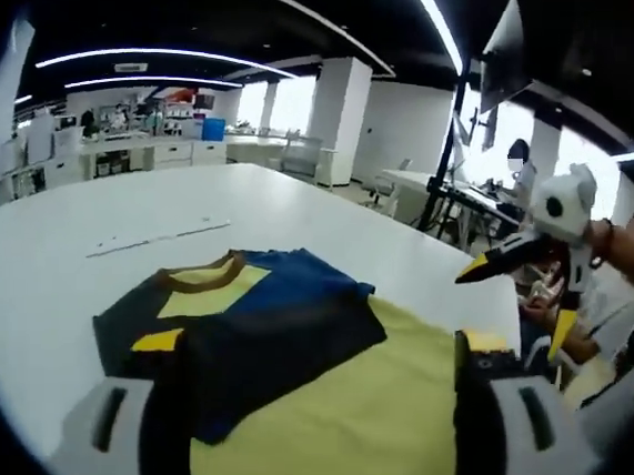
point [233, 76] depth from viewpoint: 5.14 m
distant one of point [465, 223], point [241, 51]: point [241, 51]
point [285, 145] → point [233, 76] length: 4.56 m
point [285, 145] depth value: 2.80 m
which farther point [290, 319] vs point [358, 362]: point [290, 319]
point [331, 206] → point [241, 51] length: 5.03 m
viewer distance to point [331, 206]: 0.67 m
